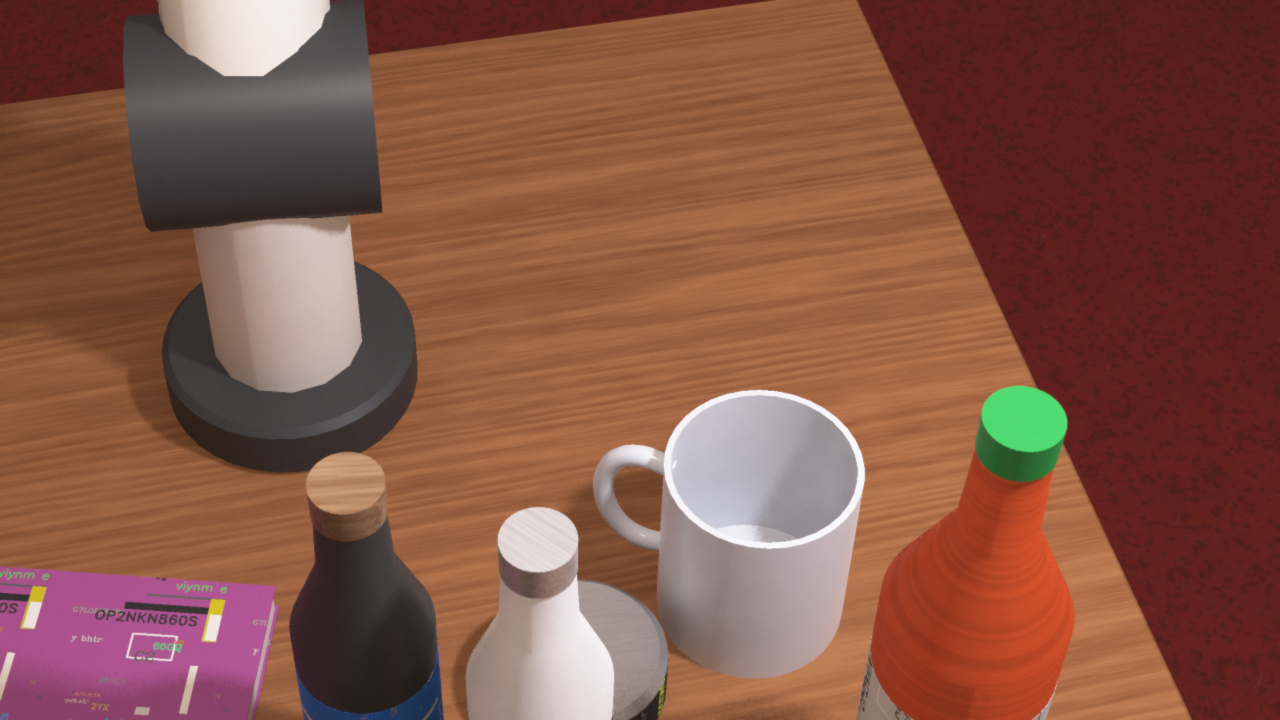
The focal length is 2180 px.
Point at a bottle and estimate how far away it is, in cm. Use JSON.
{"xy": [361, 607], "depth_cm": 86.0}
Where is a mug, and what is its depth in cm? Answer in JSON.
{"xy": [752, 495], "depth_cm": 108.4}
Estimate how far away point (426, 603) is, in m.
0.894
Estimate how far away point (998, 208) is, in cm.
221.2
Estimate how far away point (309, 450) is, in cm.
110.6
